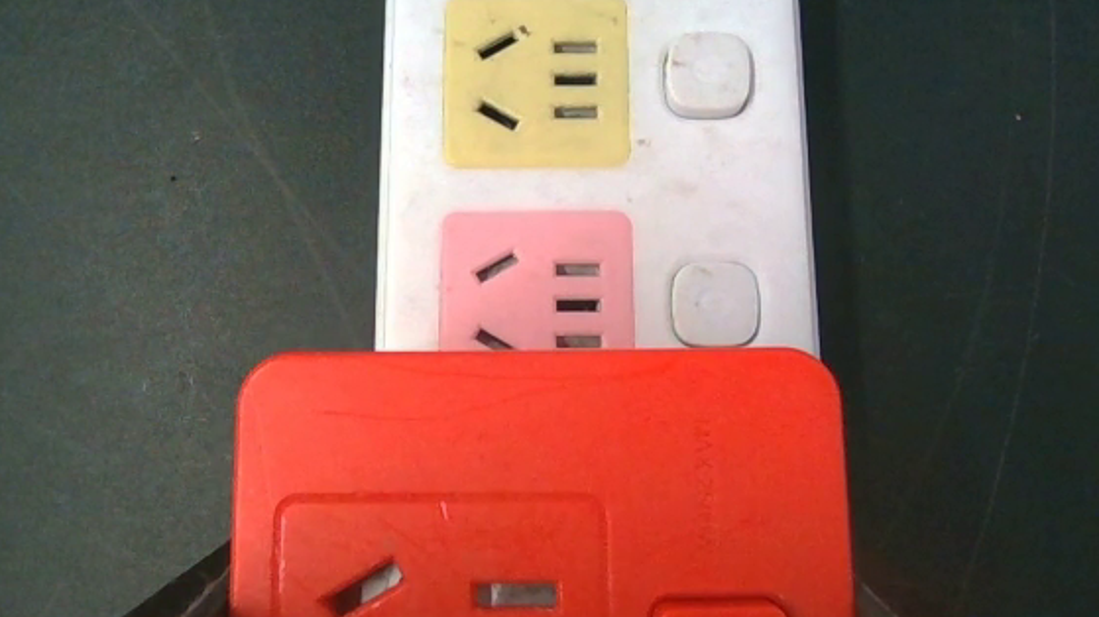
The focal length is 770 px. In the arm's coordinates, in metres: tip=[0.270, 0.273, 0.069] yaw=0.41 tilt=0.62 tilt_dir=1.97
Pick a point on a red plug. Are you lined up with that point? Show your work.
Red plug: at (527, 560)
Where the gripper would land if it went straight down: (539, 566)
Gap right in the picture ≈ -0.001 m
Gap up in the picture ≈ 0.005 m
Picture right, in the arm's axes = (cos(yaw), sin(yaw)) = (cos(0.41), sin(0.41)) = (0.917, 0.399)
Picture up, in the arm's axes = (-sin(yaw), cos(yaw)) = (-0.399, 0.917)
Move = gap right · picture right + gap up · picture up = -0.001 · (0.917, 0.399) + 0.005 · (-0.399, 0.917) = (-0.003, 0.004) m
New position = tip + move = (0.270, 0.273) + (-0.003, 0.004) = (0.267, 0.277) m
Length of the move = √((-0.003)² + 0.004²) = 0.005 m
Lined up (within 0.02 m)? 0.005 < 0.02, so yes
